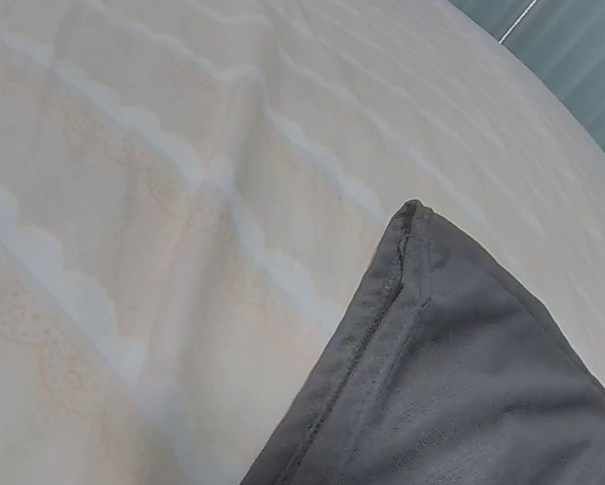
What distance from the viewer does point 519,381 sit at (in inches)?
6.65

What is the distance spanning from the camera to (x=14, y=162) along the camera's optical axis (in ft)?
0.42

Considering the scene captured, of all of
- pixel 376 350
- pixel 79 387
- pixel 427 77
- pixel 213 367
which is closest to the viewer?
pixel 79 387

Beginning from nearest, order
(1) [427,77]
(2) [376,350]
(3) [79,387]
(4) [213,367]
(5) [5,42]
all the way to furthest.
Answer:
1. (3) [79,387]
2. (4) [213,367]
3. (2) [376,350]
4. (5) [5,42]
5. (1) [427,77]

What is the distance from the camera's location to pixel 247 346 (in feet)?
0.41

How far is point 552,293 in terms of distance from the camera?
0.859ft

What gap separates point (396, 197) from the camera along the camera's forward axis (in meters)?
0.22

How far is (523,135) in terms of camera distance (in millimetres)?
457

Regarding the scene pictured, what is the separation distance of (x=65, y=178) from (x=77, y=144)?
0.072ft

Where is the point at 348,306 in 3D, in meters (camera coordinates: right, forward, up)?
(0.020, 0.158, -0.026)

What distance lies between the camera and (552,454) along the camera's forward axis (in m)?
0.15

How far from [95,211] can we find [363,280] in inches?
4.56

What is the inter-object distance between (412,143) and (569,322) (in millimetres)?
175

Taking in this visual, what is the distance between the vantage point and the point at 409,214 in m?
0.20

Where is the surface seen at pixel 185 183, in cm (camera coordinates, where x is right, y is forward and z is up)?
(-4.9, 15.8, 2.6)

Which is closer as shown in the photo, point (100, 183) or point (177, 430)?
point (177, 430)

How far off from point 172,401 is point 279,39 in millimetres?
286

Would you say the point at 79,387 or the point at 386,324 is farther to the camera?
the point at 386,324

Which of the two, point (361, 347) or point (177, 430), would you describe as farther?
point (361, 347)

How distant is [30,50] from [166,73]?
0.266 ft

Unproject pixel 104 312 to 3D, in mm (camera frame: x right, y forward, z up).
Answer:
(-64, 110, -20)

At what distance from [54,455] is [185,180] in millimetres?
120

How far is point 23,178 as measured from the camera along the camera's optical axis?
126 millimetres
